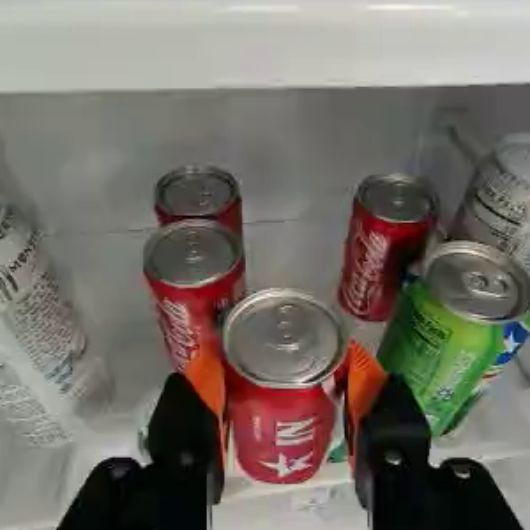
1. Which side should I shove the green can near (454,334) from, right or left, so it slides out of the frame across the more distant side edge?
1: right
2: left
1
2. Which direction, left or right, is a sideways-moving arm going if it passes over the green can near (454,334) before the red can near (283,423)?
1: right
2: left
2
